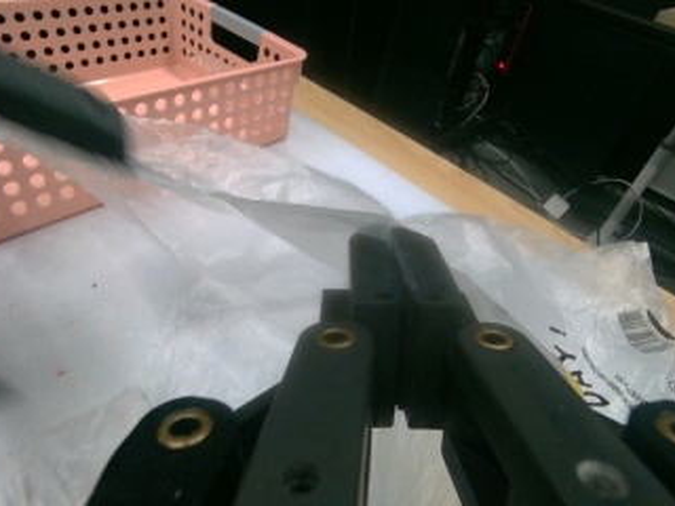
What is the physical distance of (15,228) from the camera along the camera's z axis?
30.8cm

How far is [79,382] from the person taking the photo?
244mm

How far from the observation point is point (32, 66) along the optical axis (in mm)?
120

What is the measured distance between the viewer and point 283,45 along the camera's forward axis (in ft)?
1.36

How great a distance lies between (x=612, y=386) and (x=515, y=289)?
0.270 ft

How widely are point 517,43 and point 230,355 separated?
1911 mm

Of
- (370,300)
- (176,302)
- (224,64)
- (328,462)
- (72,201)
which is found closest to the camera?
(328,462)

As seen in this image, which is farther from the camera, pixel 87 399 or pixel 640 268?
pixel 640 268

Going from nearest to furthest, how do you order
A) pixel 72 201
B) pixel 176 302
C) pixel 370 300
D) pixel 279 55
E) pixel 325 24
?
1. pixel 370 300
2. pixel 176 302
3. pixel 72 201
4. pixel 279 55
5. pixel 325 24

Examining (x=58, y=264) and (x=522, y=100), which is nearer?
(x=58, y=264)

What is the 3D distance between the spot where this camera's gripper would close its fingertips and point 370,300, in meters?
0.03

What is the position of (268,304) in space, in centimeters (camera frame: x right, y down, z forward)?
(-4.4, 3.3, 29.8)

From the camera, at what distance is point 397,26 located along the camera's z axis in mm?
1504

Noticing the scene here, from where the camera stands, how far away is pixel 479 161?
184.5 cm

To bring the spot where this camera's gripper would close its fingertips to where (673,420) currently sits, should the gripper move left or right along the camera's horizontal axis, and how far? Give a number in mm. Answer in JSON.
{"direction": "right", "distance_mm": 30}

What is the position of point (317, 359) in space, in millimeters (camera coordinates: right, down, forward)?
(-3, 16, 67)

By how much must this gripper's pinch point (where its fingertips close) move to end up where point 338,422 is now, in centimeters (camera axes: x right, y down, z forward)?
(-1.2, 1.4, -5.7)

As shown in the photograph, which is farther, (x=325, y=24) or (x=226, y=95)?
(x=325, y=24)

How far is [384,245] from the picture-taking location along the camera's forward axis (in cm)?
11.1

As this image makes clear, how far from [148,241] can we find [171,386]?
119mm

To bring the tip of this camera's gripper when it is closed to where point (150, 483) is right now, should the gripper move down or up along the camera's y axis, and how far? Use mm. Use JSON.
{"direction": "down", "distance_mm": 19}

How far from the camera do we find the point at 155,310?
0.28 meters

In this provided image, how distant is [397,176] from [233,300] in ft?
0.70

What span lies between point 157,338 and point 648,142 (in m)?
1.57

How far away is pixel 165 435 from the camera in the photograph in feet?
0.19

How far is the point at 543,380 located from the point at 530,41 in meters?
1.98

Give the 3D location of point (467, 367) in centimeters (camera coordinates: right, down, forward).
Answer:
(1.9, 1.7, 6.7)
